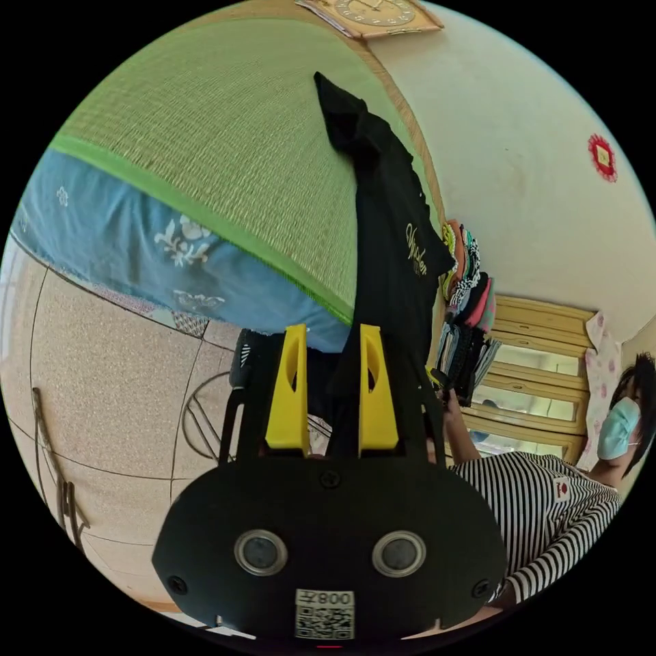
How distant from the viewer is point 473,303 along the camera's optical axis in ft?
3.478

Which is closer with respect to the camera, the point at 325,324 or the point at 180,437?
the point at 325,324

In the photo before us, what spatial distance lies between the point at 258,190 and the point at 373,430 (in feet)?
0.585

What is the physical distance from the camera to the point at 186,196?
0.083m

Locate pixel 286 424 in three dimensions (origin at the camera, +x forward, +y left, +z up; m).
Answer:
(0.067, 0.017, -0.034)

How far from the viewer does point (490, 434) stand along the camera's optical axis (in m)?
1.079

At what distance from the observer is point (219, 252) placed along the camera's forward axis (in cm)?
13.6

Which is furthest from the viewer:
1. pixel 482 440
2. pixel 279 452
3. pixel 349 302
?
pixel 482 440

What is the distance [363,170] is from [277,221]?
0.198m

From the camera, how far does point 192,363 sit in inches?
21.50

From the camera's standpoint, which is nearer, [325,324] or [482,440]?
[325,324]

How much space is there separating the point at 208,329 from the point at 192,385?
0.208 m

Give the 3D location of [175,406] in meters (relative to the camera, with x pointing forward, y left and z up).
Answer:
(0.510, 0.545, -0.251)

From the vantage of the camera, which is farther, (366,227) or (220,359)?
(220,359)

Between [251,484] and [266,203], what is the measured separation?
0.177 m

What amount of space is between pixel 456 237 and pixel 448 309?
451 millimetres

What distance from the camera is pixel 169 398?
49.3 centimetres

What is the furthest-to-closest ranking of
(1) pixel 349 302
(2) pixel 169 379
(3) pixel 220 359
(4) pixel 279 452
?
(3) pixel 220 359 → (2) pixel 169 379 → (1) pixel 349 302 → (4) pixel 279 452

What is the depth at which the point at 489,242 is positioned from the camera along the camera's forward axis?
36.27 inches

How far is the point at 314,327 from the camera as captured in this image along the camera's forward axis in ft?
0.907

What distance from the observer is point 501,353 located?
1.203 m

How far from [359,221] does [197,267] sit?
0.684 ft

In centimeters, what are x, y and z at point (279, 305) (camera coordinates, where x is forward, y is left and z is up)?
(22.6, 6.3, 3.6)
